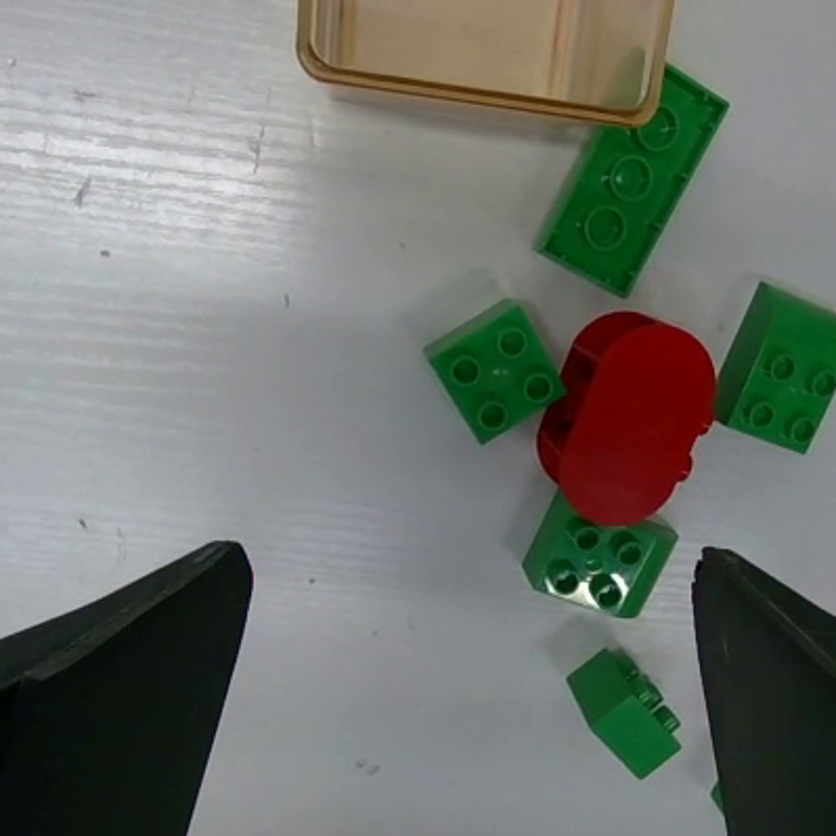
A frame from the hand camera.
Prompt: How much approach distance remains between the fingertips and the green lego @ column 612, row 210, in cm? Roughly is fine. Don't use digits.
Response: thirteen centimetres

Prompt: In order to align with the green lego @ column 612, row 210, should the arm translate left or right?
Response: right

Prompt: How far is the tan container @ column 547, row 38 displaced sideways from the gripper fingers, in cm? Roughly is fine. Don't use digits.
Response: two centimetres to the right

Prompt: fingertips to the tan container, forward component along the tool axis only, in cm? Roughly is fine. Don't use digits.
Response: seventeen centimetres

